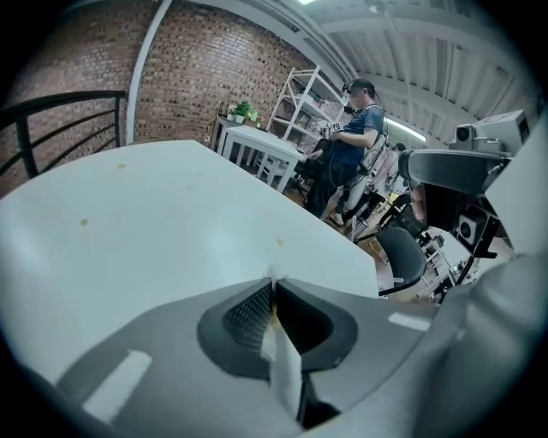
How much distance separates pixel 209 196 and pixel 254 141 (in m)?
0.81

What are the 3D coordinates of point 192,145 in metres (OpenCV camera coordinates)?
(-0.246, -0.217, 0.322)

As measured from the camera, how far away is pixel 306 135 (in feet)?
8.35

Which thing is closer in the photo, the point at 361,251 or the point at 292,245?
the point at 292,245

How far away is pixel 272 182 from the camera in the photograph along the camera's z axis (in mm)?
2270

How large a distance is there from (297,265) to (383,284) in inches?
87.08

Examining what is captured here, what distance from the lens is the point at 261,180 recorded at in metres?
2.21

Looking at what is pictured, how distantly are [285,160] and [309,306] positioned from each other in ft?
3.21

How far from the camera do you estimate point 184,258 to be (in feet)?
0.34

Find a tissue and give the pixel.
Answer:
(282, 359)

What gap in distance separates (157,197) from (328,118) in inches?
109.15

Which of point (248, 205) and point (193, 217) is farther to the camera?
point (248, 205)

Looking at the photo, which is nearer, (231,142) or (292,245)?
(292,245)

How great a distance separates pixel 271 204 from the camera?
0.23m

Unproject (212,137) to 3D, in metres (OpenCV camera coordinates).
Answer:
(-0.981, -1.284, 1.775)

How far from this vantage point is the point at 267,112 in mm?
1915

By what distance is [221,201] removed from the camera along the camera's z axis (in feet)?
0.61

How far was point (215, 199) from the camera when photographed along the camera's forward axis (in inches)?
7.21
